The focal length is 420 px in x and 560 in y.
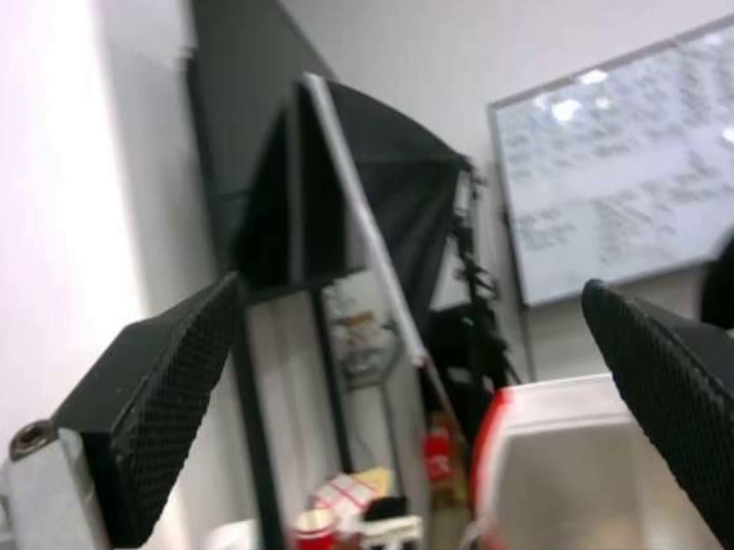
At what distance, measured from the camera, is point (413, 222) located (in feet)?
4.114

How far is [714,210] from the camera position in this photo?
83.04 inches

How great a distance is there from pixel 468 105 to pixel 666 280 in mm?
1354

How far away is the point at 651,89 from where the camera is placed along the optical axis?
2152 mm

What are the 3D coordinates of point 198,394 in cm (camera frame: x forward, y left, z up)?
(10.0, 4.0, -2.1)

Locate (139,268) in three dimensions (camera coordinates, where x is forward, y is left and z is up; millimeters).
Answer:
(781, 427, 10)

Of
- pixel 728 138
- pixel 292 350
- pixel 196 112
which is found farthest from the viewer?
pixel 728 138

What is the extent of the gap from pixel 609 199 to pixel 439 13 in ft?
4.250

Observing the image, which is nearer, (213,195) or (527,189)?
(213,195)

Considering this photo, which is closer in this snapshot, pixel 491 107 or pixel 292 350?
pixel 292 350

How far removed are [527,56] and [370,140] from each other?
1632 mm

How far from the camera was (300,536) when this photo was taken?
1087 mm

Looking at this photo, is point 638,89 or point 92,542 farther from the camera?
point 638,89

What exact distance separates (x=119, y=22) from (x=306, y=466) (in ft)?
3.114

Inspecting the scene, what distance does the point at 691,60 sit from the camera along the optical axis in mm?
2104

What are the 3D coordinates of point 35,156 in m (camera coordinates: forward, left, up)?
(0.802, 0.639, 0.172)

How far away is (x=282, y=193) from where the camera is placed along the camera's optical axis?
96.8 centimetres

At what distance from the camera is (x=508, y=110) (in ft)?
7.657

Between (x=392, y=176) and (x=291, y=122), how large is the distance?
0.329 meters

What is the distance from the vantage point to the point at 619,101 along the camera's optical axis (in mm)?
2191

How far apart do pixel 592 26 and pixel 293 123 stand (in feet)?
6.732

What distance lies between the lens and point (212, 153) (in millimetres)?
746

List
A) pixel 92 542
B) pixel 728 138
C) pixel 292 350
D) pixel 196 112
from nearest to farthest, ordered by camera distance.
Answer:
pixel 92 542, pixel 196 112, pixel 292 350, pixel 728 138
